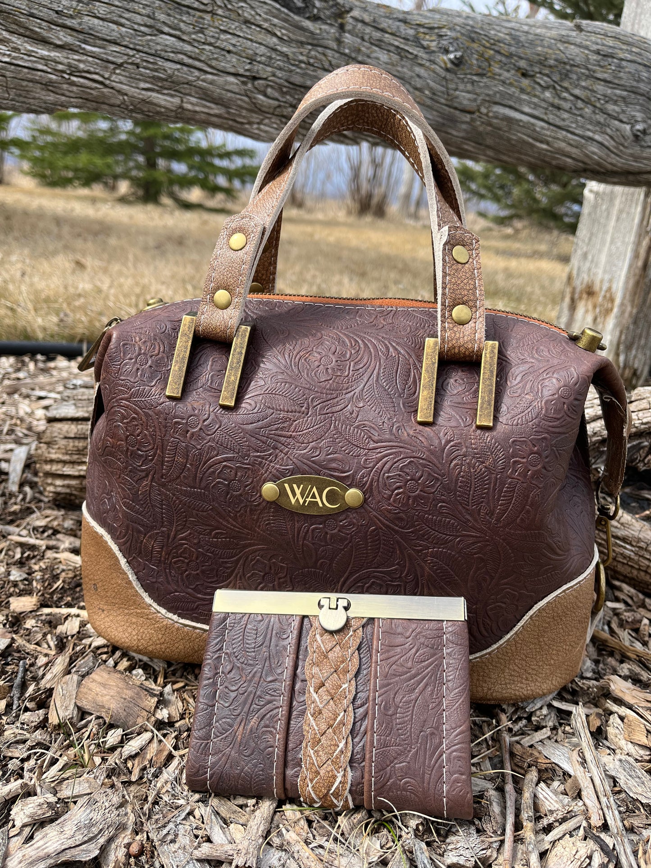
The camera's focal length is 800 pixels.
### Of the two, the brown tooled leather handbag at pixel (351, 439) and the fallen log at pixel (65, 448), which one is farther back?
The fallen log

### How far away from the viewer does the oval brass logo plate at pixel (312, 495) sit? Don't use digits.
Forty-three centimetres

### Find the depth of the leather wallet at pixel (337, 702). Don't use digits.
Forty-one centimetres

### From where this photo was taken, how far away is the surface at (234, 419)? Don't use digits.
Forty-four centimetres

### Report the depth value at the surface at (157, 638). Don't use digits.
Forty-seven centimetres

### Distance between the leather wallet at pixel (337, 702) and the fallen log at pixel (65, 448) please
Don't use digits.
Thirty-one centimetres

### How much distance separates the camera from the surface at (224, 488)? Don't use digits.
Forty-four centimetres

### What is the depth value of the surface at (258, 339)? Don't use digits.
Forty-six centimetres

